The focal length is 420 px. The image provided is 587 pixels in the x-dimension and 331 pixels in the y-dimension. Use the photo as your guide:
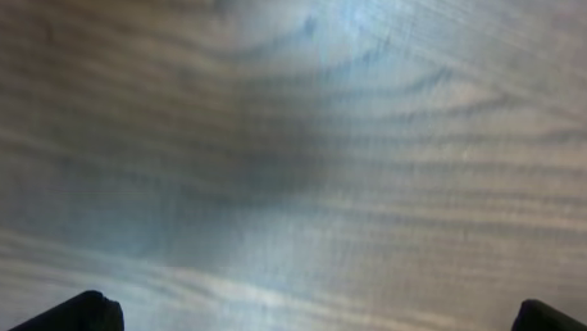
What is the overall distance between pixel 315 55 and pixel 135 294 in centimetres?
13.6

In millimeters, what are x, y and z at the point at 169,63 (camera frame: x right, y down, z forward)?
(-47, -39, 162)

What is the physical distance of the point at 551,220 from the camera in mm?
211

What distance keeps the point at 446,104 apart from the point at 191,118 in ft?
0.360

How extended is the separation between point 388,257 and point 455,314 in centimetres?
5.9

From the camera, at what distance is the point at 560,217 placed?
21.1 cm

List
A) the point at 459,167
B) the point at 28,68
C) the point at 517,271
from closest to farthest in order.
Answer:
the point at 28,68 → the point at 459,167 → the point at 517,271

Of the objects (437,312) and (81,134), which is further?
(437,312)

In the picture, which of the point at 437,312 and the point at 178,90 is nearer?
the point at 178,90

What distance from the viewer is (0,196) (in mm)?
172

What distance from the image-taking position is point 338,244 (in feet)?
0.656

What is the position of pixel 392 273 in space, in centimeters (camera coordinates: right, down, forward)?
(5.1, 5.5, 21.0)

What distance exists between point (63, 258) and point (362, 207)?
135 mm

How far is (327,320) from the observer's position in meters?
0.215

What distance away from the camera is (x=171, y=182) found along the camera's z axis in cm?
17.9

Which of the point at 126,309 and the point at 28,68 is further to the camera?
the point at 126,309

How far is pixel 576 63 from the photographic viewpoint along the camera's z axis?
0.182m

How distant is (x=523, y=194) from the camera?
20.3 centimetres

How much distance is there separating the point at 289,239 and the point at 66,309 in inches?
4.74

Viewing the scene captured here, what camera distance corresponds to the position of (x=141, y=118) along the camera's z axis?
0.553 feet

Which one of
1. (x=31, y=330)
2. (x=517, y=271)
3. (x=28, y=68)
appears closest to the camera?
(x=31, y=330)

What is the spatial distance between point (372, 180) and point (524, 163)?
77 millimetres

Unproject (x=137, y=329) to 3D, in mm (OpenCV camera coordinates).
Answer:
(-75, 79, 203)
